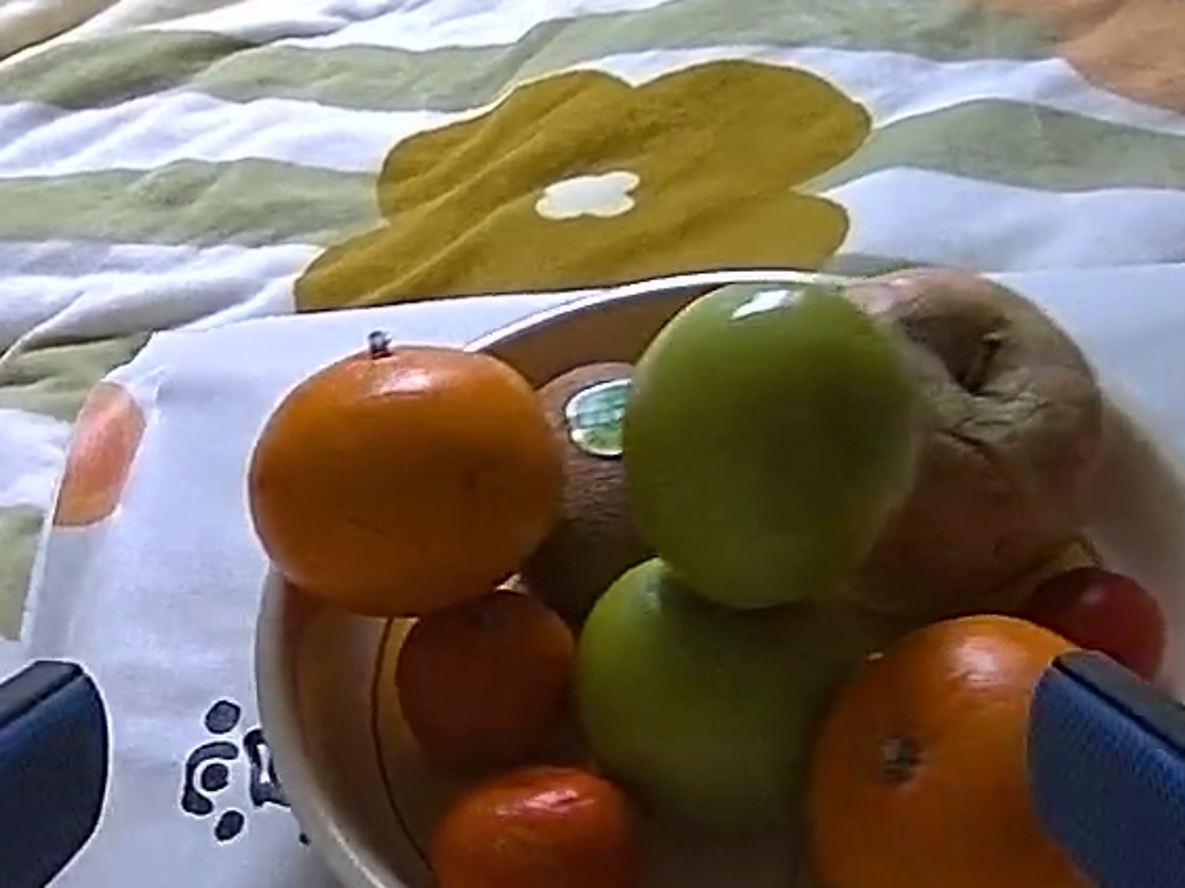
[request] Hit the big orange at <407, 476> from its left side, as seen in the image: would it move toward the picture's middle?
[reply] yes
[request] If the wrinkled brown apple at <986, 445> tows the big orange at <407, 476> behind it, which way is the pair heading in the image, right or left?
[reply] right
